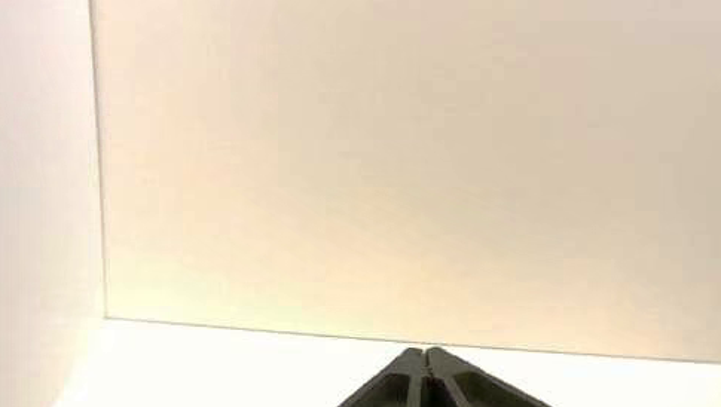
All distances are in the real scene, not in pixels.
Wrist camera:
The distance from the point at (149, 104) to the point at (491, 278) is 45.3 centimeters.
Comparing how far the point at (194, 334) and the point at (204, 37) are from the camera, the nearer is the point at (204, 37).
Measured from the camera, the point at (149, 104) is 71.2 centimeters away.
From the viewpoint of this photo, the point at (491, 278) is 80.9 centimeters away.
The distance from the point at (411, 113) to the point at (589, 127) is 20.7 centimeters.
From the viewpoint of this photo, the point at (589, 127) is 73.9 centimeters away.
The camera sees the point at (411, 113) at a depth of 72.6 centimeters.
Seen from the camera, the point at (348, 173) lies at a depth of 75.0 centimeters.
